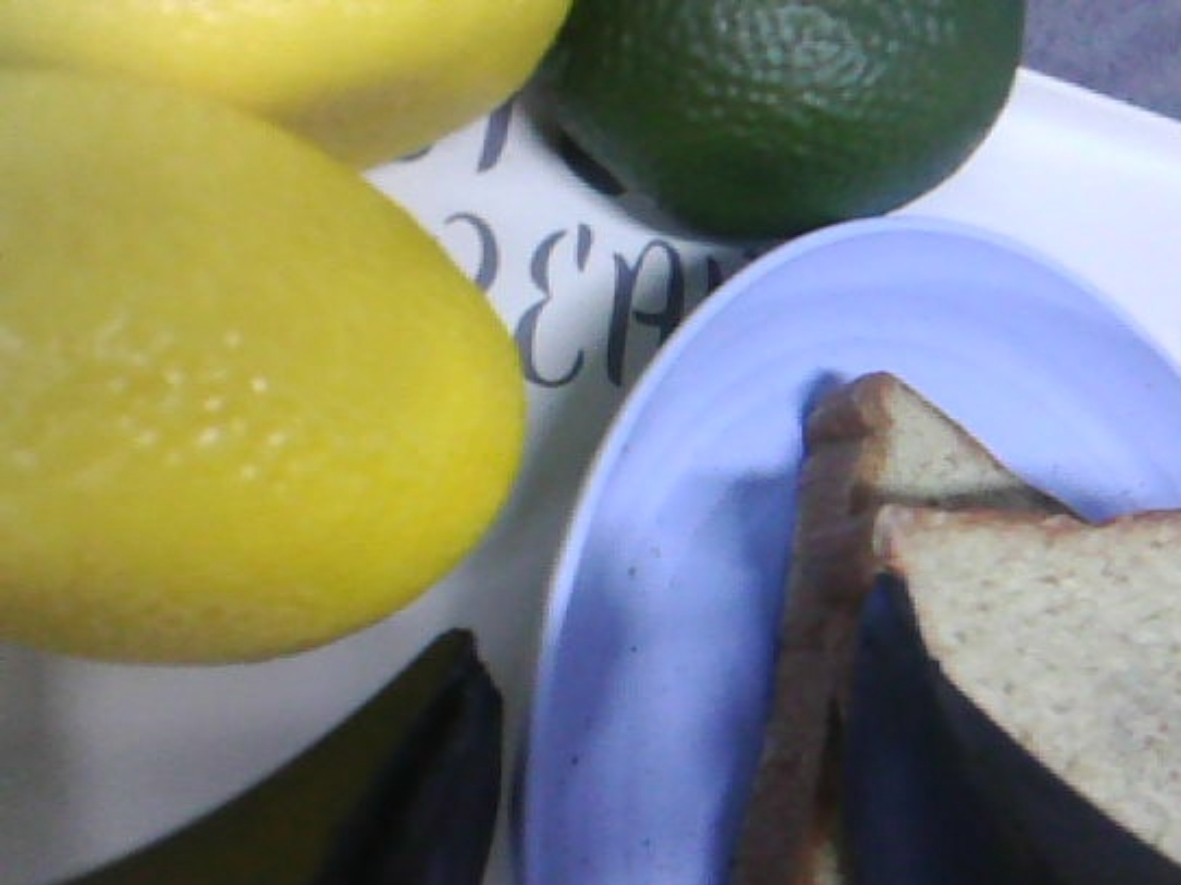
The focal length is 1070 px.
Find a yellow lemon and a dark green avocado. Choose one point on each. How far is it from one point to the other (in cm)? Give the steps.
Yellow lemon: at (221, 393), depth ~ 8.4 cm
Dark green avocado: at (783, 97), depth ~ 16.3 cm
Gap in the image plane ~ 7.2 cm
Depth gap = 16.3 - 8.4 = 7.9 cm
Total distance = sqrt(gap in the image plane**2 + depth gap**2) = sqrt(7.2**2 + 7.9**2) = 10.7 cm
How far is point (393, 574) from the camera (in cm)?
10.1
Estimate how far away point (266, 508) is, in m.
0.088
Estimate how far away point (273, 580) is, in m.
0.092
